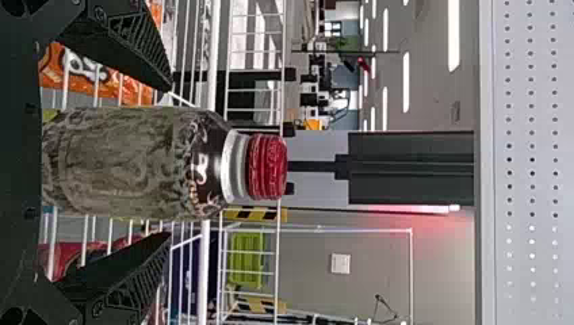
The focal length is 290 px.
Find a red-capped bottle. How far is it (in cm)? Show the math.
Position in the image: (136, 161)
Edges: (164, 107), (164, 218)
Apparent size = 218 − 107 = 111 px
Actual size ≈ 5.8 cm
Depth = focal length × actual size ÷ apparent size = 290 × 5.8 ÷ 111 = 15.2 cm
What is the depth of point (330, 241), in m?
1.95
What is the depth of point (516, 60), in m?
0.35
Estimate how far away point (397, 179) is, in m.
1.27
